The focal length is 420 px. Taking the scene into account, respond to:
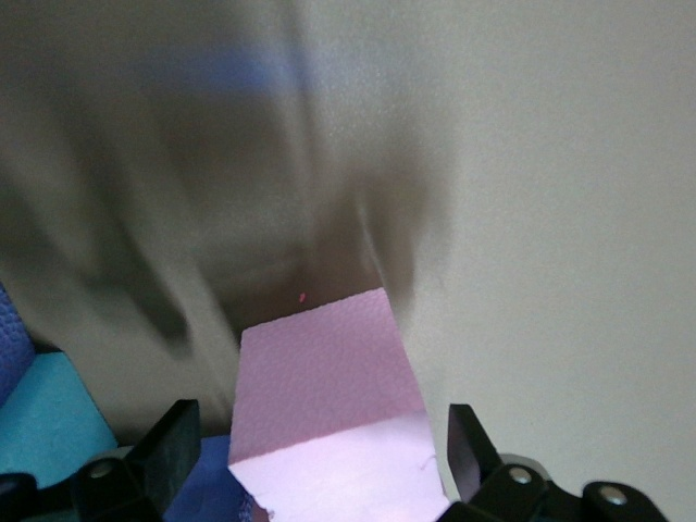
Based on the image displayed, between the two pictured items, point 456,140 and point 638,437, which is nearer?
point 456,140

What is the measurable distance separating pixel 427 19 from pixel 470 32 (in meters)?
0.013

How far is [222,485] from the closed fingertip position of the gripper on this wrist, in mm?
55

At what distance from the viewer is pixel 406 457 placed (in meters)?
0.119

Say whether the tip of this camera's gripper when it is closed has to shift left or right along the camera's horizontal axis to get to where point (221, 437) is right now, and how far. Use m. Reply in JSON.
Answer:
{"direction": "left", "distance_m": 0.051}

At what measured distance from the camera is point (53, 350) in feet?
0.530

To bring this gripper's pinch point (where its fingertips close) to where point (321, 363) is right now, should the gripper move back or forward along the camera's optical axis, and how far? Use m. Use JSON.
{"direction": "back", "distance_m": 0.030}

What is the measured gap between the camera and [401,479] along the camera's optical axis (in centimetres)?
12.4

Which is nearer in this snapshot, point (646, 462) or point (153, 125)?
point (153, 125)

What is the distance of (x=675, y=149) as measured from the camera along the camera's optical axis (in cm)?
15.1

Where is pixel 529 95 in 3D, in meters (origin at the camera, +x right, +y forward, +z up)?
(0.057, 0.134, 0.055)

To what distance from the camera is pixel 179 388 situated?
0.180 m

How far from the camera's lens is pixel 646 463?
0.263 meters

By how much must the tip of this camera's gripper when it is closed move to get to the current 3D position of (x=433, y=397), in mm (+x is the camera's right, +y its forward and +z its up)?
(50, 39, -1)

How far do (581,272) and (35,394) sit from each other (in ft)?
0.701

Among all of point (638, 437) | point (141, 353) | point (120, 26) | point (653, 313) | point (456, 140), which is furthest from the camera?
point (638, 437)

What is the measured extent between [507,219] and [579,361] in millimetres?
95

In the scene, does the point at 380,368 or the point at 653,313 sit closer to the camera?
the point at 380,368

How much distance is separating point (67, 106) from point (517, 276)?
0.542ft

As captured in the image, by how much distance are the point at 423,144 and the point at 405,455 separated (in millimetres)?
96

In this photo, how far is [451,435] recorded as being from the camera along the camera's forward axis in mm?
144

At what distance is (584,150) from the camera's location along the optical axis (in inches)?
5.78

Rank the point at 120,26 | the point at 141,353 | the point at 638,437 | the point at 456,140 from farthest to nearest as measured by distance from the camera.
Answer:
the point at 638,437 > the point at 141,353 > the point at 456,140 > the point at 120,26

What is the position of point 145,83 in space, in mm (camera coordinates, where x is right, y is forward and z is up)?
(-59, 119, 52)

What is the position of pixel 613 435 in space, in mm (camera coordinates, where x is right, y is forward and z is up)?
(152, 241, -98)

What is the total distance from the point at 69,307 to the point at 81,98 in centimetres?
7.6

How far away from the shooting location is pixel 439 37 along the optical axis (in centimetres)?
12.2
